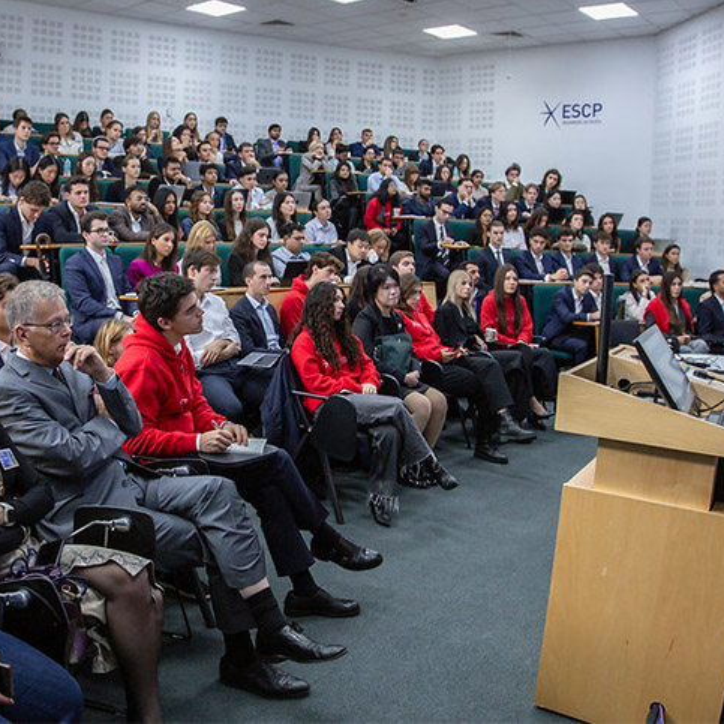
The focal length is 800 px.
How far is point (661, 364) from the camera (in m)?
2.375
